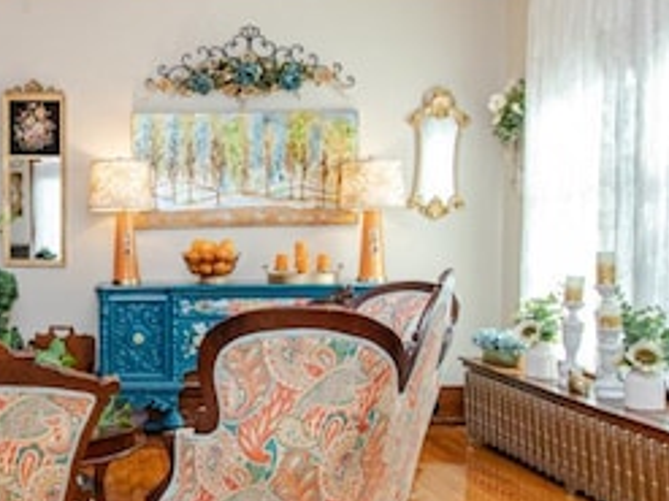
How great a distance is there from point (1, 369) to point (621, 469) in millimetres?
2914

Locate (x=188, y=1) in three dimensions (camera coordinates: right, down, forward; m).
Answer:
(-0.99, -1.67, 5.74)

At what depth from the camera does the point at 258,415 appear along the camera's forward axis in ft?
8.49

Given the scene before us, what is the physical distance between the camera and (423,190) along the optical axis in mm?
6081

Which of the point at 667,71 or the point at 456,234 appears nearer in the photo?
the point at 667,71

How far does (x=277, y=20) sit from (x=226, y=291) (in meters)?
1.89

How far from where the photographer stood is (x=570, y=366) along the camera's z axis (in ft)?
15.5

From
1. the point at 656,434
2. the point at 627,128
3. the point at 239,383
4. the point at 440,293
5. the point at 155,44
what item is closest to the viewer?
the point at 239,383

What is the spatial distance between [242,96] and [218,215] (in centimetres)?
81

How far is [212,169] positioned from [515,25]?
2182 millimetres

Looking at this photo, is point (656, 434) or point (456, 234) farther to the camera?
point (456, 234)

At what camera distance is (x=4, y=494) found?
215cm

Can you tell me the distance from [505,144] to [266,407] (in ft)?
13.0

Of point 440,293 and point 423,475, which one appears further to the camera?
point 423,475

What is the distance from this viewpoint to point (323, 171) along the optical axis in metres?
5.91

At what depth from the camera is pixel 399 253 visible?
6.08m

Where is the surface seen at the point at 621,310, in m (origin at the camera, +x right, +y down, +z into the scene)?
(1.27, 0.28, 4.39)

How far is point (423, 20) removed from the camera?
6130 millimetres

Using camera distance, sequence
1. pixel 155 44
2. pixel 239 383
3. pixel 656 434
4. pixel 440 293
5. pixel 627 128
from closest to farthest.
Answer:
pixel 239 383 → pixel 440 293 → pixel 656 434 → pixel 627 128 → pixel 155 44

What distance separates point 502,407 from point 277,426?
278 cm

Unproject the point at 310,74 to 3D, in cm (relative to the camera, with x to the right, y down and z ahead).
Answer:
(-20, -117, 588)

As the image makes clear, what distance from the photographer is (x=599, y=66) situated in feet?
16.4

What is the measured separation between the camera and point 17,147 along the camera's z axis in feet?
17.9
